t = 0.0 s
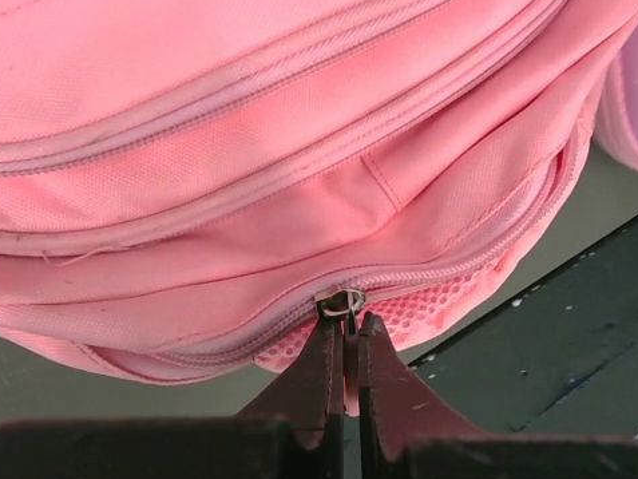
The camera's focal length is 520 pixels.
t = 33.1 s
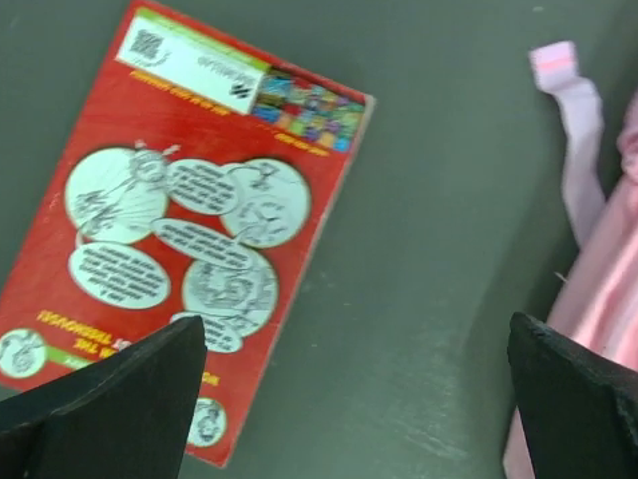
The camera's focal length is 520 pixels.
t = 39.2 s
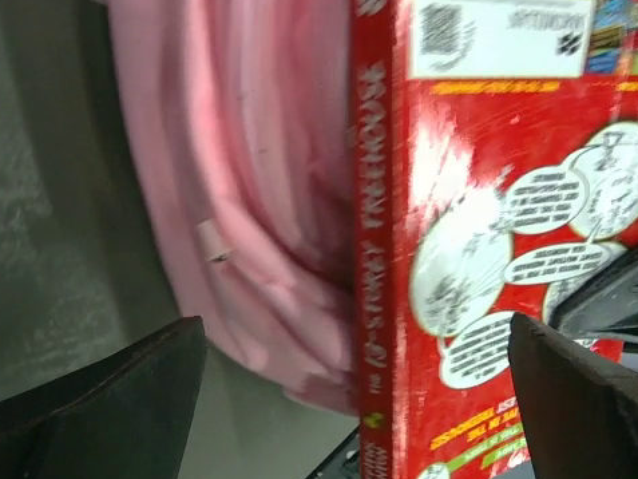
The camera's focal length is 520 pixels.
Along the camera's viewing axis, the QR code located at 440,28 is 13.1 centimetres out.
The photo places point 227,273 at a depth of 16.5 centimetres.
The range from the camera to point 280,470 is 24.9 centimetres.
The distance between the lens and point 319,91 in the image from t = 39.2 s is 14.6 centimetres.
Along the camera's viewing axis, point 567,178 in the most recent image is 17.2 centimetres out.
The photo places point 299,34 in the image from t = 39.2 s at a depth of 14.3 centimetres.
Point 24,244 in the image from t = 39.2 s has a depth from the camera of 15.6 centimetres.
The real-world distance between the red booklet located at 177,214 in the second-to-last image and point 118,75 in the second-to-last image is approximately 7.3 centimetres.
